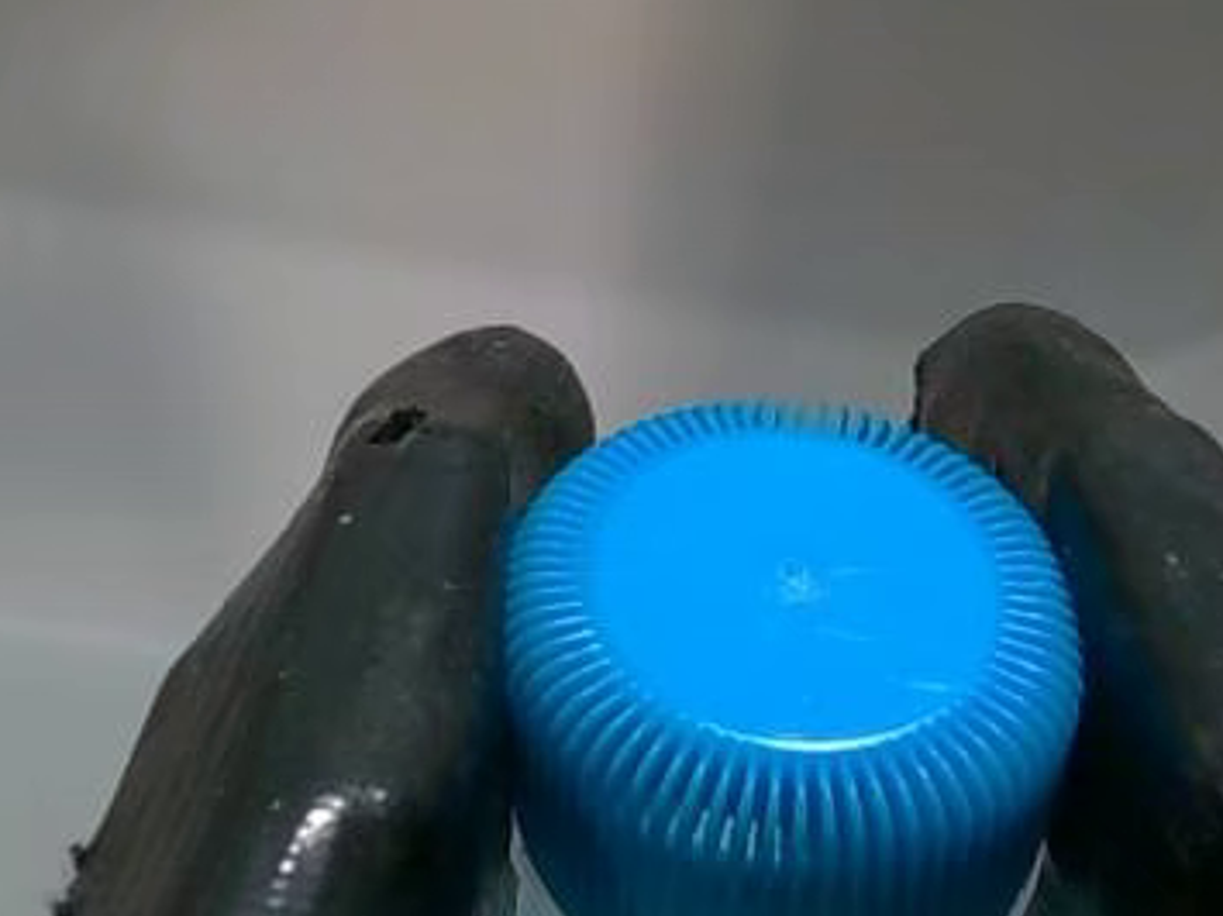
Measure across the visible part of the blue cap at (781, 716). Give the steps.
Physical size ≈ 2.6 cm
Edge pixels: (515, 716), (1073, 716)
Size in the image = 1073 - 515 = 558 px
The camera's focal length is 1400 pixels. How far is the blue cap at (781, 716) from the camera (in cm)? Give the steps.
Depth = focal length * physical size / size in the image = 1400 * 2.6 / 558 = 6.5 cm
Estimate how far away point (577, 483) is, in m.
0.075
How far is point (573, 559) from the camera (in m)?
0.070
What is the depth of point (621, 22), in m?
0.177
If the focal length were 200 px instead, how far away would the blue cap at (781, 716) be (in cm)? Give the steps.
Depth = focal length * physical size / size in the image = 200 * 2.6 / 558 = 0.9 cm
